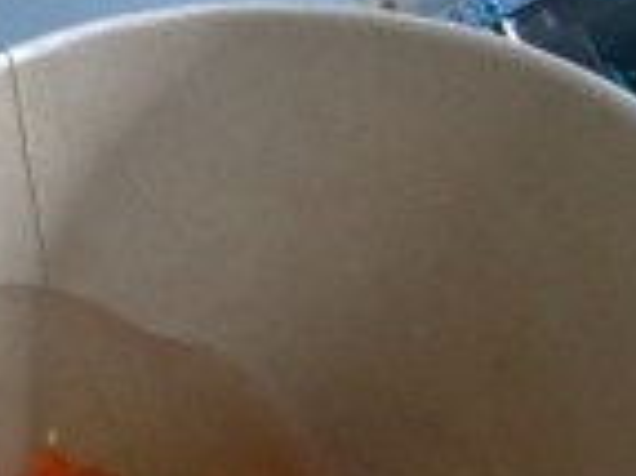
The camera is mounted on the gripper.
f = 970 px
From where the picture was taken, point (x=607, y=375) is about ninety-three millimetres away.
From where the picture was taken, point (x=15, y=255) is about ninety-seven millimetres away.
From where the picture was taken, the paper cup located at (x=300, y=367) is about one hundred twenty-nine millimetres away.
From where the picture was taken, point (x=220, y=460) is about one hundred thirty-five millimetres away.
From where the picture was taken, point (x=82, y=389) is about one hundred sixteen millimetres away.
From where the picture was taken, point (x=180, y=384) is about one hundred twenty-seven millimetres away.
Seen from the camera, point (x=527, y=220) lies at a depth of one hundred millimetres.
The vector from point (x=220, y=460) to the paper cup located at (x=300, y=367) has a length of nineteen millimetres.
